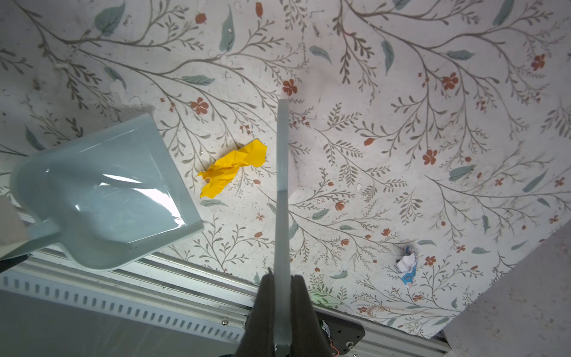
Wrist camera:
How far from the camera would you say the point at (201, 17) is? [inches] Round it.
7 in
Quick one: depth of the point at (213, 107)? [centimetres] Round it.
19 cm
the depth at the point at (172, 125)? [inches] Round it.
8 in
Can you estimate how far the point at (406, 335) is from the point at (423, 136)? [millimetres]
360 mm
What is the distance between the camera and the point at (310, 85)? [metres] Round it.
0.19 m
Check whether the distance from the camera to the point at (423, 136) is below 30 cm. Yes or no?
yes
